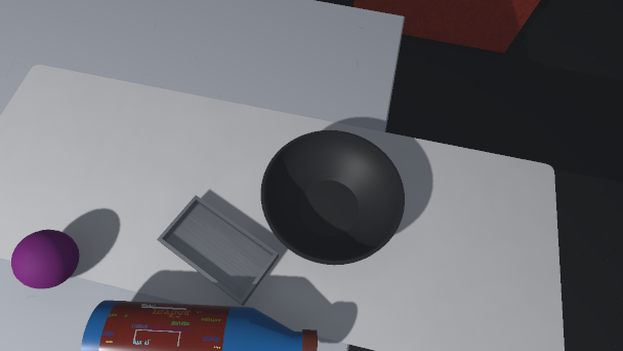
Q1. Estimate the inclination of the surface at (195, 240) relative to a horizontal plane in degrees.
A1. 0

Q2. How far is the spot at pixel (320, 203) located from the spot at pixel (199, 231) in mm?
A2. 136

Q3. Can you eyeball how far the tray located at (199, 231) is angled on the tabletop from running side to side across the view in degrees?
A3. 34

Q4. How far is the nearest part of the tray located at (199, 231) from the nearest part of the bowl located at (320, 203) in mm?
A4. 17

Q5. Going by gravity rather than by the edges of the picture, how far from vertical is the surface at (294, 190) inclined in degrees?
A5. 57

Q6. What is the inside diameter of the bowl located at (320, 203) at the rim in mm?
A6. 140

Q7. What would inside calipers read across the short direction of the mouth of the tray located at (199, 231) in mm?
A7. 54

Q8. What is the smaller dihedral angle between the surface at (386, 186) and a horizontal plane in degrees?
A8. 55

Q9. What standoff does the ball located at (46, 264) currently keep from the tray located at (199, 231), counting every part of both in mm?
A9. 76

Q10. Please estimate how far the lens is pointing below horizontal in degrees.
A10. 65

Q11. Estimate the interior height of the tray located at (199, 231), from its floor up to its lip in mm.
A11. 11

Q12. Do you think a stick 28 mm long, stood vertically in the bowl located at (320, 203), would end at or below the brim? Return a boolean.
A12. true

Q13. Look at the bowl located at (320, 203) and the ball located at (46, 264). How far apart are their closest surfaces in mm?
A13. 189

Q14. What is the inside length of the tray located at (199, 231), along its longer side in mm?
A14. 105

